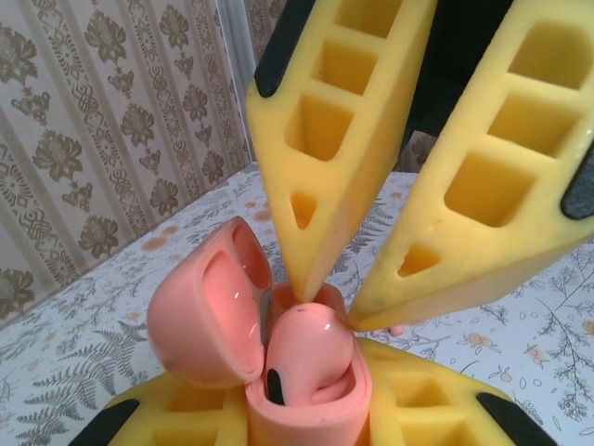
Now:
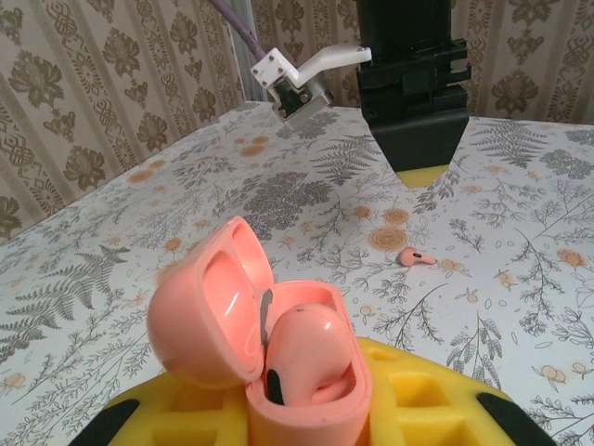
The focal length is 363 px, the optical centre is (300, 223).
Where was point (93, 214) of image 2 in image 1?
[109, 286]
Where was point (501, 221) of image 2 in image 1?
[521, 290]
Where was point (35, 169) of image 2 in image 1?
[52, 241]
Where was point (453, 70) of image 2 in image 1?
moved
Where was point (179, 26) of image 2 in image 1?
[191, 97]
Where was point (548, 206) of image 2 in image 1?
[564, 273]
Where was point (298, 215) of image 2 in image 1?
hidden
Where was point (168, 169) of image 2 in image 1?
[182, 236]
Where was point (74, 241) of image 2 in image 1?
[92, 316]
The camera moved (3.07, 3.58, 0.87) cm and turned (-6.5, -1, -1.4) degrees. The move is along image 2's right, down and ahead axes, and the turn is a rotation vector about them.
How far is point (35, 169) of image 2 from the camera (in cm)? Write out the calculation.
Match in image 1: (52, 241)
Lens distortion: small
With the camera's turn undone = (52, 241) rotated by (6.5, 1, 1.4) degrees = (61, 194)
Disparity in x = 61 - 35 = 26 px
Pixels from centre = 61 - 300 = -239 px
Depth = (focal length × move right - pixels from centre × move ahead) / disparity = (363 × 3.07 - (-239) × 0.87) / 26 = (1114.41 - (-207.93)) / 26 = 1322.34 / 26 = 50.9 cm
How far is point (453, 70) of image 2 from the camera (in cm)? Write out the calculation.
Match in image 1: it moved, so can't triangulate
Depth ≈ 20.7 cm
